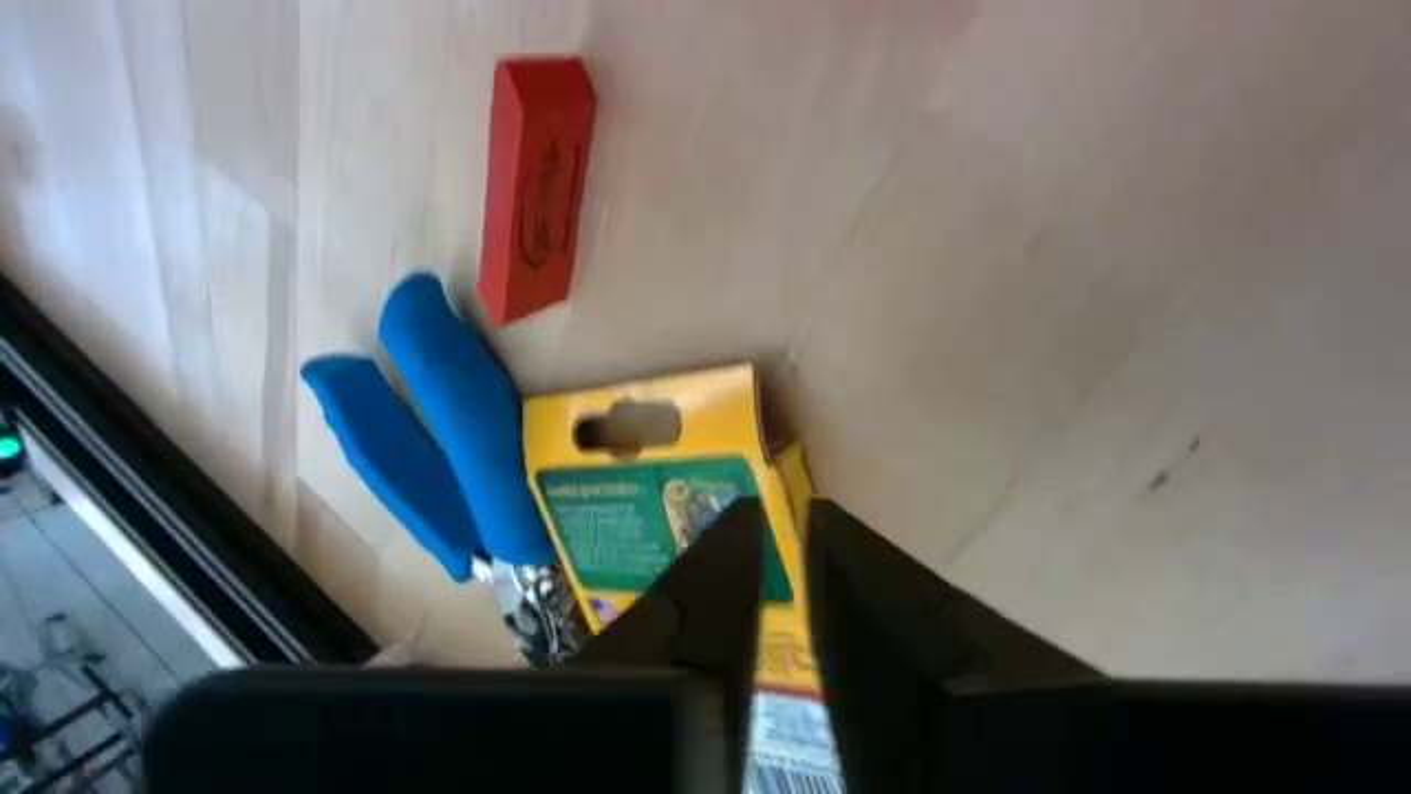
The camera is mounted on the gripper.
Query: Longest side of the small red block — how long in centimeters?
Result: 4.8
